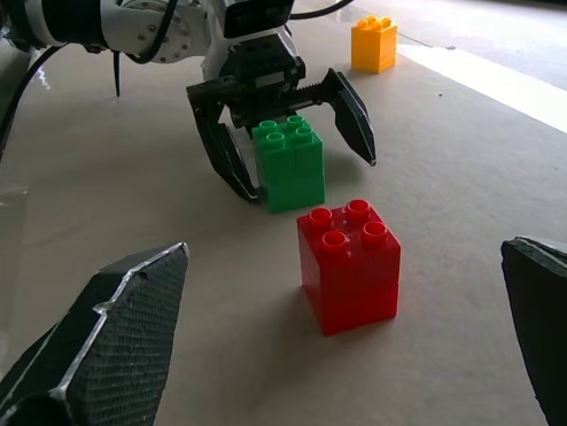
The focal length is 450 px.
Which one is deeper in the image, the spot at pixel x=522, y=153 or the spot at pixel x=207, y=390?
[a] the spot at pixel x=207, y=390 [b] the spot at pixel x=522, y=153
b
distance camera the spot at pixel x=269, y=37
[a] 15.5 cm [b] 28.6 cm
b
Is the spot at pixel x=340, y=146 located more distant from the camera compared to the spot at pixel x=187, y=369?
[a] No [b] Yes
b
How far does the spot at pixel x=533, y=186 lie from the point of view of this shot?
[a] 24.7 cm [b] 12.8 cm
a
